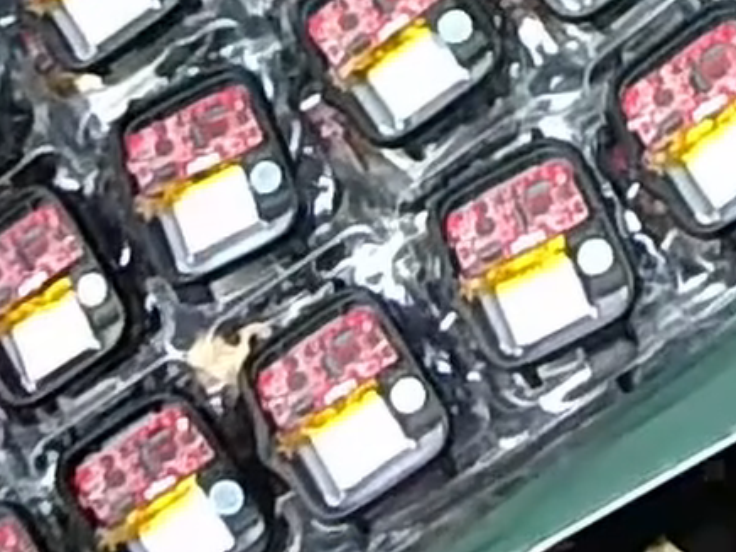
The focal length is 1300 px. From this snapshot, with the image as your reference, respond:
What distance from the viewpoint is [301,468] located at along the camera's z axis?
0.923ft

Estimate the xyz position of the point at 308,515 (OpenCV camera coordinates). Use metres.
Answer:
(-0.012, 0.051, 0.280)

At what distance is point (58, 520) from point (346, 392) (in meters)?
0.07

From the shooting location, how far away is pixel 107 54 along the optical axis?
1.001 ft

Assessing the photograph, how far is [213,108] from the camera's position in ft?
0.96

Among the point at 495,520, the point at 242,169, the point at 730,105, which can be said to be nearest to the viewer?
the point at 730,105

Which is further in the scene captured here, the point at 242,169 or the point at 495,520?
the point at 495,520

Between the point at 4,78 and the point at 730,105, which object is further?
the point at 4,78

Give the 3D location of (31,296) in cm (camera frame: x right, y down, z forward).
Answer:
(-7.5, 0.4, 30.6)

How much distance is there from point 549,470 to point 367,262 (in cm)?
8.1

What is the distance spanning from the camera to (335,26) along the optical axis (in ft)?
0.95

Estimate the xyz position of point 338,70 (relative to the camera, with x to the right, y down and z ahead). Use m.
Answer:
(-0.006, -0.045, 0.287)

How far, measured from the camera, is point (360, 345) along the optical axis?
282 millimetres

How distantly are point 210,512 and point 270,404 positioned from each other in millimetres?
28

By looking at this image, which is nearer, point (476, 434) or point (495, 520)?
point (476, 434)

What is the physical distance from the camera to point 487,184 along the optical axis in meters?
0.28

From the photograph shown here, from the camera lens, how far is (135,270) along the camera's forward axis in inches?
11.71

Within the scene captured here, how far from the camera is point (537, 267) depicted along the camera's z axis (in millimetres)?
274

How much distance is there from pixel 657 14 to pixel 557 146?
3.6 cm

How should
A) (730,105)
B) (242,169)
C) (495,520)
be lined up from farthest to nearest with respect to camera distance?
(495,520) → (242,169) → (730,105)

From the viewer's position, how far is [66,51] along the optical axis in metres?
0.31

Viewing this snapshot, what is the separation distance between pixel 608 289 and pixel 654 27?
0.06m

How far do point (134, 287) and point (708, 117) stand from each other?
13.1 cm
